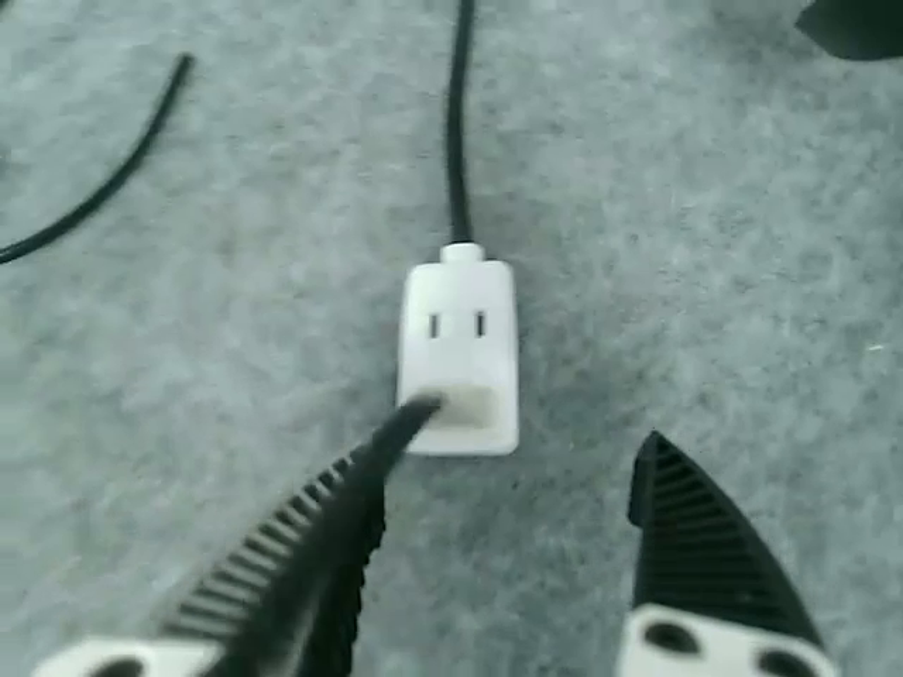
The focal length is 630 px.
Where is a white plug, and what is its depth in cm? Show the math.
Position in the image: (459, 316)
Edge pixels: (458, 244), (458, 454)
Span in the image = 454 - 244 = 210 px
Actual span ≈ 5.8 cm
Distance from the camera = focal length * actual span / span in the image = 630 * 5.8 / 210 = 17.4 cm
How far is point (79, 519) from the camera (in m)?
0.180
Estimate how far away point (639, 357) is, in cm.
17.5
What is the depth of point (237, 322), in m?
0.192
